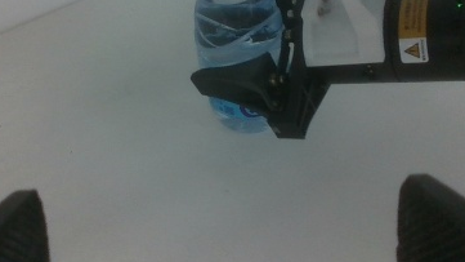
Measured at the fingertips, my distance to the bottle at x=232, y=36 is 263 mm.
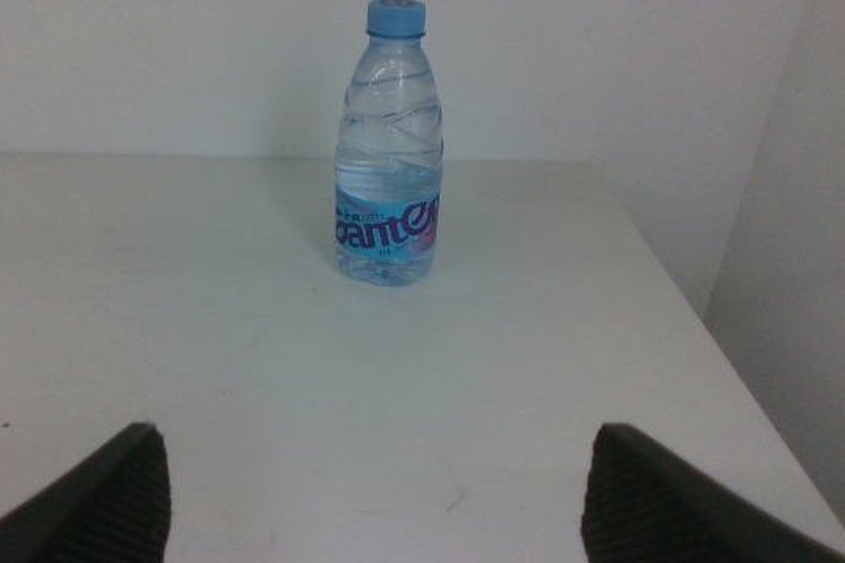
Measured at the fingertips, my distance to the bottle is 310 mm.
